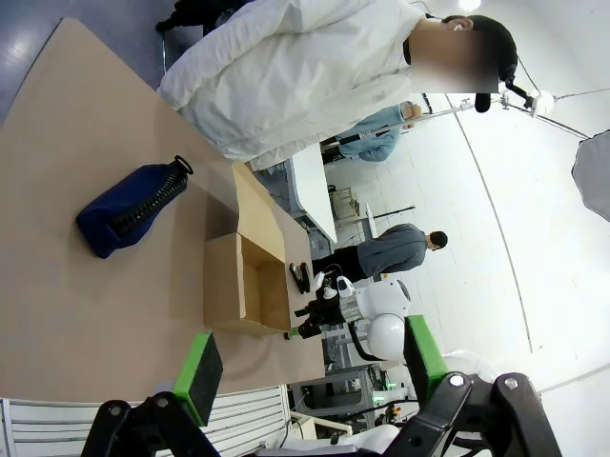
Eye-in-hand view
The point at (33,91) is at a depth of 346 mm.
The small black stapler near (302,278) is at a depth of 1212 mm.
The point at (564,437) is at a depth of 2782 mm.
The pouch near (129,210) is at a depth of 406 mm.
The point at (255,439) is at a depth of 903 mm.
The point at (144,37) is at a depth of 1771 mm.
